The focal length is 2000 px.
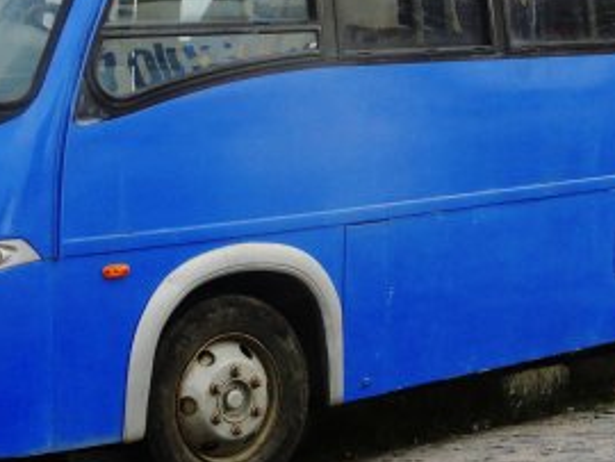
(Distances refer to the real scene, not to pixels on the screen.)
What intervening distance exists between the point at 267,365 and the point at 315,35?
4.20ft

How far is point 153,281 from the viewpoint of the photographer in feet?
23.4

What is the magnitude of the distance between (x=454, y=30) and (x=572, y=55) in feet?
2.65

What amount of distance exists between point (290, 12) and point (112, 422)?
1728mm

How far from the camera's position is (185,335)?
7.33 meters

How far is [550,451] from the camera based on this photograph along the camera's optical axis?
8.16m

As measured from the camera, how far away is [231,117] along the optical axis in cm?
738

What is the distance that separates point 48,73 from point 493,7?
2.39 meters

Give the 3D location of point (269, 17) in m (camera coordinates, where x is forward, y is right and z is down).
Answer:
(7.56, -0.14, -0.81)

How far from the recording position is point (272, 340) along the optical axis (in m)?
7.63

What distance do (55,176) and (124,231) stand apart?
1.18ft

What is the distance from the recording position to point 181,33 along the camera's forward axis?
7.26 metres

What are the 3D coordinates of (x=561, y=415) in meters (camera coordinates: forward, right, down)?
(9.36, 1.18, 0.86)

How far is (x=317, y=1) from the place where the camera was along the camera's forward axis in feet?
25.4

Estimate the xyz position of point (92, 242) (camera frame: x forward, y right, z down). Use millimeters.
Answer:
(6945, -744, 39)

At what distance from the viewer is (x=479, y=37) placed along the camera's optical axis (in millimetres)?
8423

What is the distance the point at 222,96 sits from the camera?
734 cm

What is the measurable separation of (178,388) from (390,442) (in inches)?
66.8
